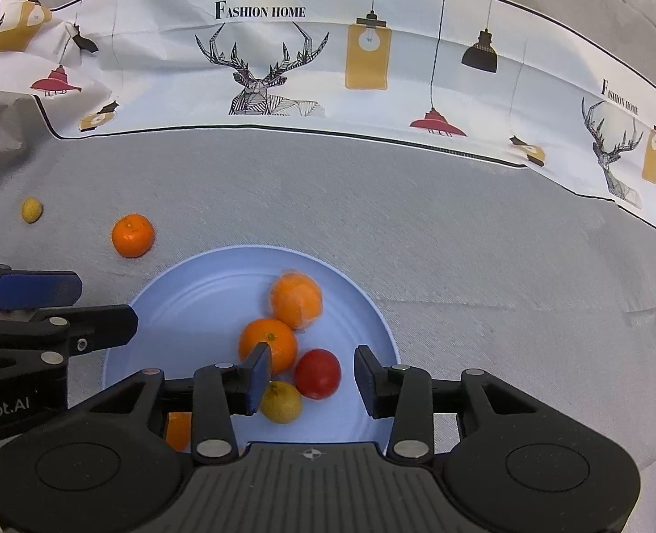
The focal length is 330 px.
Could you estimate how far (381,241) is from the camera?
0.298 m

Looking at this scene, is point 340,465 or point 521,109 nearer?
point 340,465

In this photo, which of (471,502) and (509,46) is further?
(509,46)

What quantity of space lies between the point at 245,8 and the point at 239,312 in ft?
1.374

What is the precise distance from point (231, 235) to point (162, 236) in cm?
6.6

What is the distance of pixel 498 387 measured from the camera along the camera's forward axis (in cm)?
8.1

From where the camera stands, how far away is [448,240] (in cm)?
30.7

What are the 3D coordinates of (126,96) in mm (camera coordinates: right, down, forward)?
(-317, -275, 410)

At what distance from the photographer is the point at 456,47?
15.33 inches

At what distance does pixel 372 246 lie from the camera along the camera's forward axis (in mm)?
293

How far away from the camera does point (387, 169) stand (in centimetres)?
35.3

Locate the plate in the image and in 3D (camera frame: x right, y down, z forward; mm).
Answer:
(197, 316), at (-98, 38, 237)

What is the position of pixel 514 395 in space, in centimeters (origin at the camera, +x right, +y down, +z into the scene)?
(5.1, 3.4, 7.5)

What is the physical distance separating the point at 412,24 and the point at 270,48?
0.209 metres

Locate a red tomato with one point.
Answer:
(317,373)

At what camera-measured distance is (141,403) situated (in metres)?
0.067

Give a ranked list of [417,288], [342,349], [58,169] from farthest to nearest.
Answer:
[58,169] → [417,288] → [342,349]

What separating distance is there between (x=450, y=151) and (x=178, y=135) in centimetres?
33.9

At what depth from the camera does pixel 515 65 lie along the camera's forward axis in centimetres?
38.7
